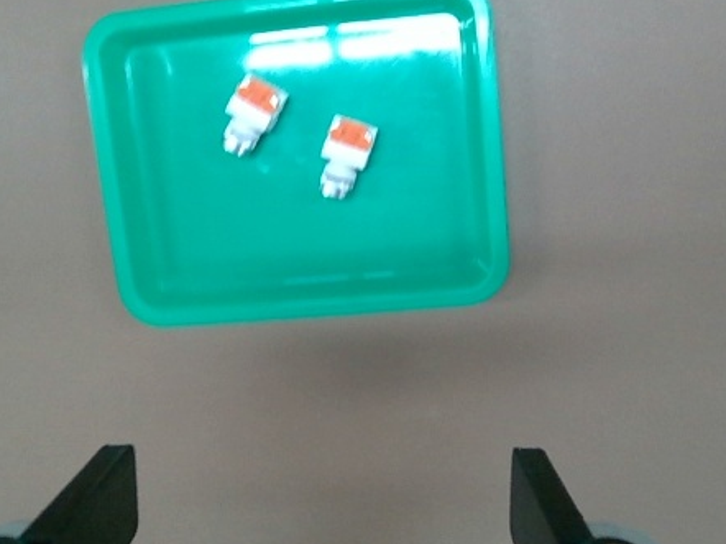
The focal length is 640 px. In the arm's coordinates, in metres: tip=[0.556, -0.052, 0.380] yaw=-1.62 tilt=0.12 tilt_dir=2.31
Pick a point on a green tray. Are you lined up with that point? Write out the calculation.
Green tray: at (220, 237)
Spot straight below the gripper: (394, 213)
Error right in the image ≈ -0.154 m
Error up in the image ≈ -0.021 m
Image right, in the arm's axes = (cos(yaw), sin(yaw)) = (cos(-1.62), sin(-1.62)) = (-0.049, -0.999)
Image up, in the arm's axes = (-sin(yaw), cos(yaw)) = (0.999, -0.049)
Move = error right × image right + error up × image up = -0.154 × (-0.049, -0.999) + (-0.021) × (0.999, -0.049) = (-0.013, 0.155) m
Target = tip + move = (0.556, -0.052) + (-0.013, 0.155) = (0.543, 0.103) m
Length of the move = √((-0.013)² + 0.155²) = 0.156 m
Lined up (within 0.02 m)? 0.156 ≥ 0.02, so no
